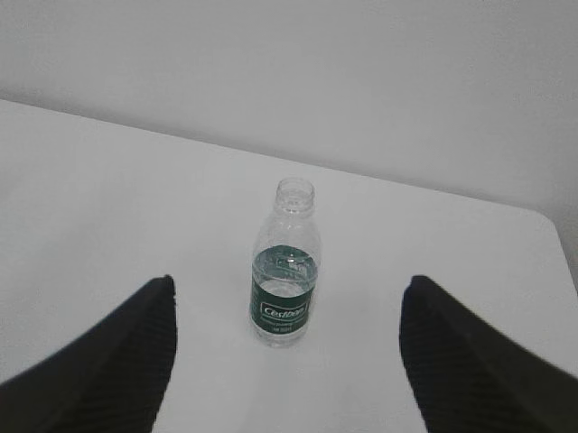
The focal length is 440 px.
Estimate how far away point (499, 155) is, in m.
0.63
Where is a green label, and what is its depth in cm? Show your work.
Position in the image: (277, 315)
Edge pixels: (251, 304), (308, 313)
Span in the image = √((308 − 251)² + (313 − 304)²) = 58 px
Physical span ≈ 5.3 cm
Distance from the camera = focal length × physical span / span in the image = 440 × 5.3 / 58 = 40.2 cm
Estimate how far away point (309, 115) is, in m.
0.66
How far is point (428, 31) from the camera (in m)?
0.55
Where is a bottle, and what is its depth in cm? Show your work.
Position in the image: (287, 245)
Edge pixels: (253, 260), (320, 264)
Span in the image = √((320 − 253)² + (264 − 260)²) = 67 px
Physical span ≈ 5.7 cm
Distance from the camera = focal length × physical span / span in the image = 440 × 5.7 / 67 = 37.4 cm
